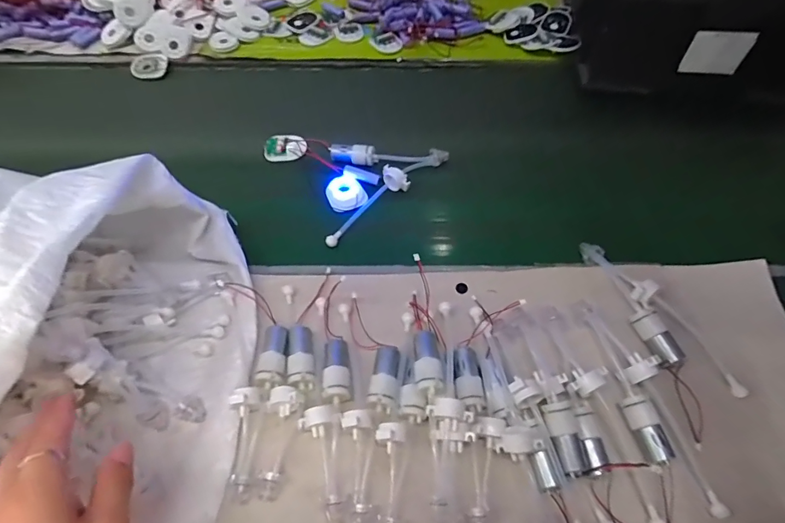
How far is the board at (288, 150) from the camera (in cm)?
61.8
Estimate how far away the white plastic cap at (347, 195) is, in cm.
56.7
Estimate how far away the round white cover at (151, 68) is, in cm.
71.4
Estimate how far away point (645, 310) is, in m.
0.427
